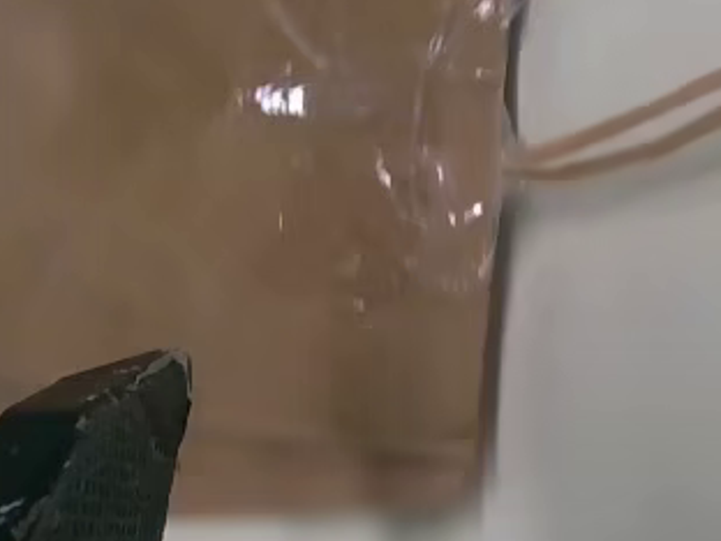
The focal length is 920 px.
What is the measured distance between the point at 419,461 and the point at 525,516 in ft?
0.070

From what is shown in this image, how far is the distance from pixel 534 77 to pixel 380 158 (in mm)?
47

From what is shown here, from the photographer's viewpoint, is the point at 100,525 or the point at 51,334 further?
the point at 51,334

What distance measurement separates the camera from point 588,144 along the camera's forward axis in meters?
0.188

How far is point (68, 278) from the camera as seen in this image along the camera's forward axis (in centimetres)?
15.8

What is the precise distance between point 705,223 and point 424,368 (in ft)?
0.194

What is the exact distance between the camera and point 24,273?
0.156 meters

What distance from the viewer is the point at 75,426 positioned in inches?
3.00

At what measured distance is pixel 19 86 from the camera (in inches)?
6.62

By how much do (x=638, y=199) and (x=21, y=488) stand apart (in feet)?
0.449

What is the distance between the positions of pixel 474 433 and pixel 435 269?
0.032 meters

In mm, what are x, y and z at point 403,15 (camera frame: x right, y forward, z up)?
(9, 199, 55)

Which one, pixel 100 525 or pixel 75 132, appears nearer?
pixel 100 525

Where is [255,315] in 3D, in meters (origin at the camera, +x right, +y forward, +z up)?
(-0.019, 0.165, -0.008)

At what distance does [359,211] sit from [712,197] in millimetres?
67

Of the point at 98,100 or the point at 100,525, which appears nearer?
the point at 100,525

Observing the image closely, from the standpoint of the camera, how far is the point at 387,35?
19.6 centimetres

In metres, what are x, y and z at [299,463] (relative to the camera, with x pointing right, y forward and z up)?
(-0.011, 0.166, -0.035)

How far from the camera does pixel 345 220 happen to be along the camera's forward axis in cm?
17.7

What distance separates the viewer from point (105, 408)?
8.2 centimetres

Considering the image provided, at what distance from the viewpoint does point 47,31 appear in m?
0.174
